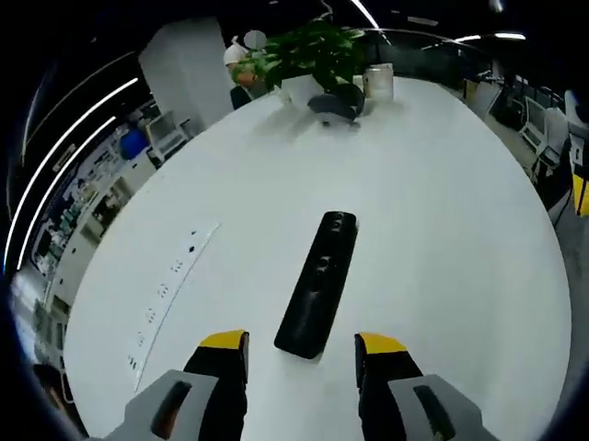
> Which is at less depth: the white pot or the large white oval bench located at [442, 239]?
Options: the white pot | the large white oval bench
the large white oval bench
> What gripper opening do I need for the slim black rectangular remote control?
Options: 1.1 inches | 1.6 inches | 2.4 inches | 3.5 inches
1.6 inches
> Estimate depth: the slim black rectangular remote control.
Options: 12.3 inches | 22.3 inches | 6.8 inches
6.8 inches
